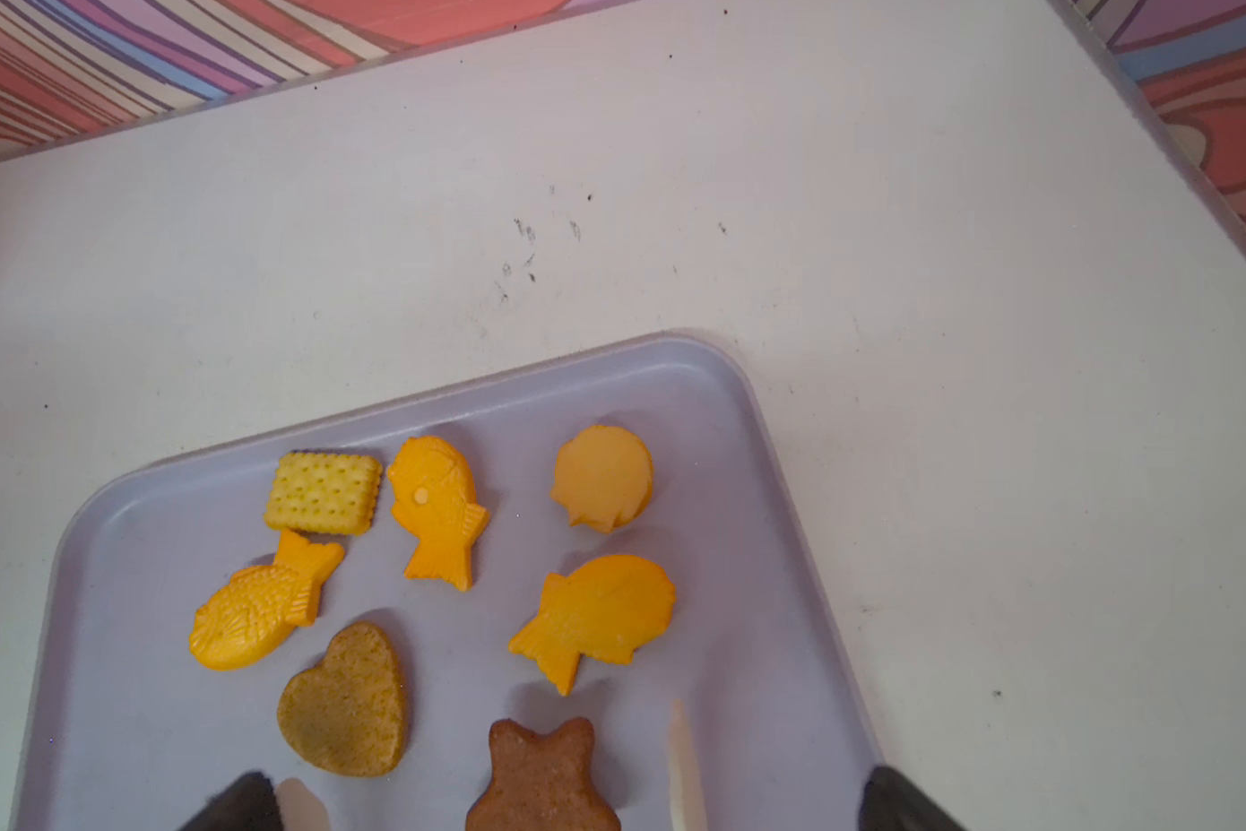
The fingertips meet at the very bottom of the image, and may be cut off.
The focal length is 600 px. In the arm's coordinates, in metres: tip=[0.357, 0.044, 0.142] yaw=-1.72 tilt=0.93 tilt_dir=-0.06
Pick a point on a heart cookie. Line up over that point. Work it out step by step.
Heart cookie: at (341, 702)
Where the gripper would land: (625, 791)
Gap right in the image ≈ -0.107 m
Gap up in the image ≈ 0.027 m
Image right, in the arm's axes = (cos(yaw), sin(yaw)) = (cos(-1.72), sin(-1.72)) = (-0.149, -0.989)
Image up, in the arm's axes = (-sin(yaw), cos(yaw)) = (0.989, -0.149)
Move = gap right · image right + gap up · image up = -0.107 · (-0.149, -0.989) + 0.027 · (0.989, -0.149) = (0.043, 0.102) m
Target = tip + move = (0.357, 0.044) + (0.043, 0.102) = (0.400, 0.146) m
Length of the move = √(0.043² + 0.102²) = 0.111 m
Already lined up (within 0.02 m)? 0.111 ≥ 0.02, so no
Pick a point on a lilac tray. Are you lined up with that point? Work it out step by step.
Lilac tray: at (144, 732)
Where the gripper would land: (625, 791)
Gap right in the image ≈ -0.195 m
Gap up in the image ≈ 0.017 m
Image right, in the arm's axes = (cos(yaw), sin(yaw)) = (cos(-1.72), sin(-1.72)) = (-0.149, -0.989)
Image up, in the arm's axes = (-sin(yaw), cos(yaw)) = (0.989, -0.149)
Move = gap right · image right + gap up · image up = -0.195 · (-0.149, -0.989) + 0.017 · (0.989, -0.149) = (0.046, 0.190) m
Target = tip + move = (0.357, 0.044) + (0.046, 0.190) = (0.403, 0.234) m
Length of the move = √(0.046² + 0.190²) = 0.195 m
Lined up (within 0.02 m)? 0.195 ≥ 0.02, so no
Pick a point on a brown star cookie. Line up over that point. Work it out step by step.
Brown star cookie: at (539, 814)
Where the gripper would land: (625, 791)
Gap right in the image ≈ -0.028 m
Gap up in the image ≈ -0.006 m
Image right, in the arm's axes = (cos(yaw), sin(yaw)) = (cos(-1.72), sin(-1.72)) = (-0.149, -0.989)
Image up, in the arm's axes = (-sin(yaw), cos(yaw)) = (0.989, -0.149)
Move = gap right · image right + gap up · image up = -0.028 · (-0.149, -0.989) + (-0.006) · (0.989, -0.149) = (-0.002, 0.029) m
Target = tip + move = (0.357, 0.044) + (-0.002, 0.029) = (0.355, 0.073) m
Length of the move = √((-0.002)² + 0.029²) = 0.029 m
Already lined up (within 0.02 m)? 0.029 ≥ 0.02, so no
